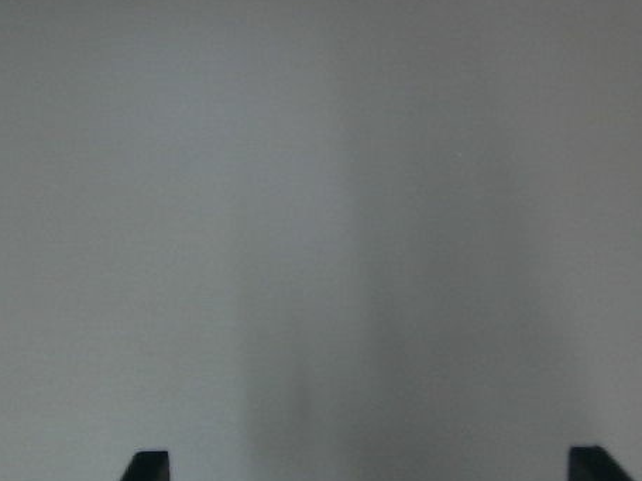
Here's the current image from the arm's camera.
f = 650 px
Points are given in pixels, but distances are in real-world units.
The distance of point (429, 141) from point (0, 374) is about 26.5 cm.
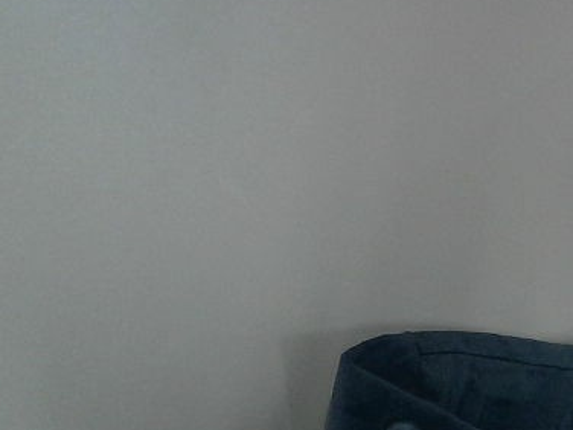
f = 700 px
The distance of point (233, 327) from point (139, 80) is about 12.5 cm.
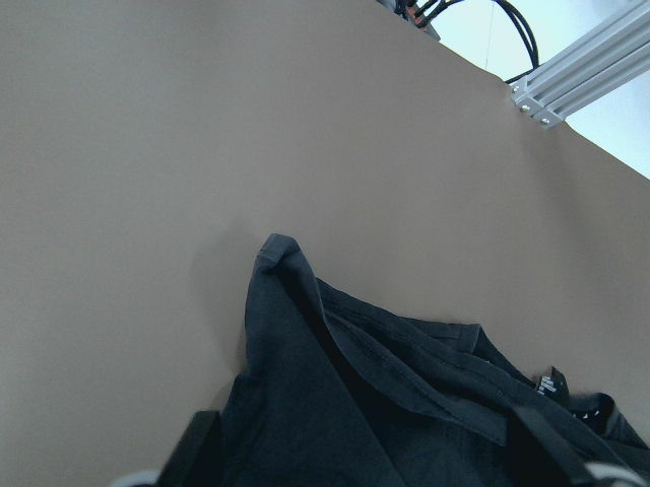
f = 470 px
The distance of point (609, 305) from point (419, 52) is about 36.3 cm.
